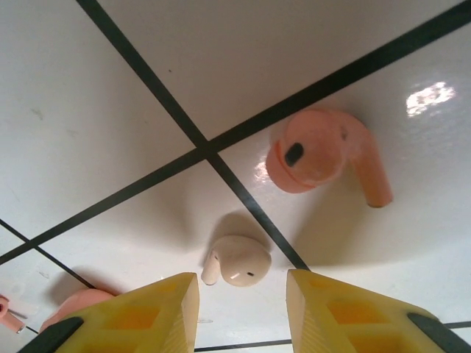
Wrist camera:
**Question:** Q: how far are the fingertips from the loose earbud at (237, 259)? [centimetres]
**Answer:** 1.0 centimeters.

